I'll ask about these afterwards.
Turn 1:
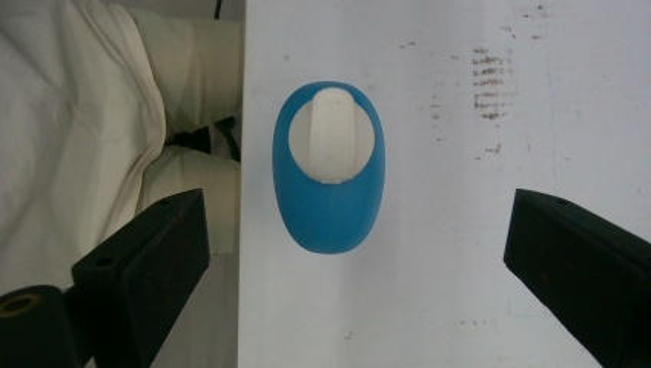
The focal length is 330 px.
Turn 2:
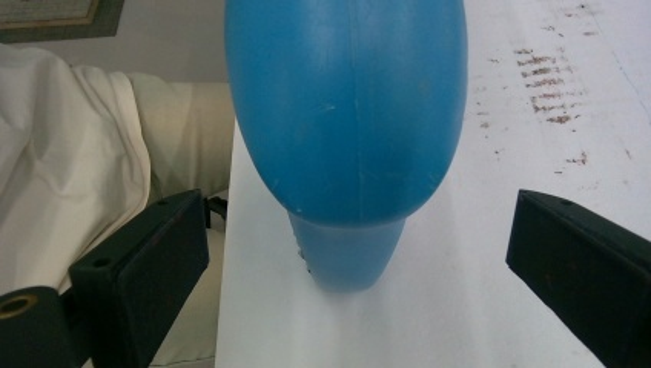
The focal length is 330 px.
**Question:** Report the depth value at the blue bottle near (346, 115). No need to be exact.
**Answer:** around 6 centimetres

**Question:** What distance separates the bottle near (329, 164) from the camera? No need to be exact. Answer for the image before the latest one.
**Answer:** around 12 centimetres

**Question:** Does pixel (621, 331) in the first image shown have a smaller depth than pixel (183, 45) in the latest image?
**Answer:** yes

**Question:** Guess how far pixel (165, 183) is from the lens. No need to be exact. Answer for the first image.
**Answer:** around 42 centimetres

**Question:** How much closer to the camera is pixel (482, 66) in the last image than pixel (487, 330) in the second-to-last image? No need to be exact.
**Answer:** 4 centimetres

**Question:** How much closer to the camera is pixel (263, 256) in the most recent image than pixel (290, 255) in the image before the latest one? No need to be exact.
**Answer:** 10 centimetres

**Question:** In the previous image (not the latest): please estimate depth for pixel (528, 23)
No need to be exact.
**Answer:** around 32 centimetres

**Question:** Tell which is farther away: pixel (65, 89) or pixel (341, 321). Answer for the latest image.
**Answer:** pixel (65, 89)

